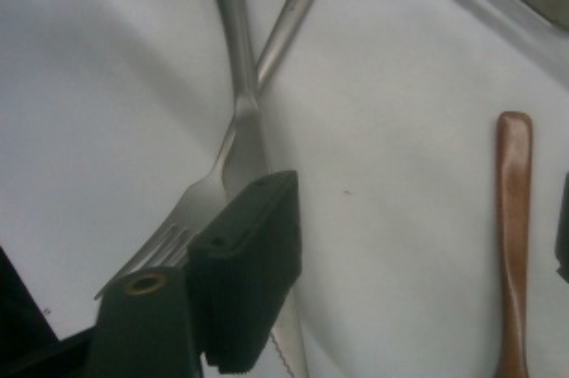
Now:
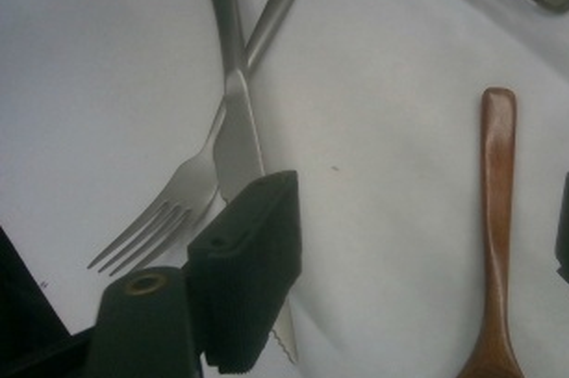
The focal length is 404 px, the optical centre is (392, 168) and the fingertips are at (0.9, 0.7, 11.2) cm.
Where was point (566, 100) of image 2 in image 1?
out of view
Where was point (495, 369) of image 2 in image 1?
out of view
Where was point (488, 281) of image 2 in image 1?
[506, 314]
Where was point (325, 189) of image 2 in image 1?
[337, 214]
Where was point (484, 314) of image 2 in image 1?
[502, 346]
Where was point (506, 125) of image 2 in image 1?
[523, 149]
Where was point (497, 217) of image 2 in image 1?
[514, 247]
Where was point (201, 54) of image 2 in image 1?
[209, 73]
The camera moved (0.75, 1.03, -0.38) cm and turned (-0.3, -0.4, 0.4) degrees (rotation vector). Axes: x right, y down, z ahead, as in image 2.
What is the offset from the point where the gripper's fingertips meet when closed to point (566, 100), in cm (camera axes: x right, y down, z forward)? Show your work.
Same point in image 1: out of view, so can't triangulate
Depth by eye ≈ 19.2 cm
Right of the camera = (x - centre x) × depth / focal length = (566 - 392) × 19.2 / 404 = 8.3 cm
Down from the camera = (y - centre y) × depth / focal length = (100 - 168) × 19.2 / 404 = -3.2 cm
From the fingertips = (right, down, depth) - fingertips = (8.3, -3.2, 19.2) - (0.9, 0.7, 11.2) = (7.4, -3.9, 8.0) cm
Is that point where the fingertips would close? no
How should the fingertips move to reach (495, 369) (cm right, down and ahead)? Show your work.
Same point in image 1: out of view, so can't triangulate
Depth by eye ≈ 14.8 cm
Right of the camera = (x - centre x) × depth / focal length = (495 - 392) × 14.8 / 404 = 3.8 cm
Down from the camera = (y - centre y) × depth / focal length = (369 - 168) × 14.8 / 404 = 7.4 cm
From the fingertips = (right, down, depth) - fingertips = (3.8, 7.4, 14.8) - (0.9, 0.7, 11.2) = (2.9, 6.7, 3.6) cm
Is that point where the fingertips would close? no
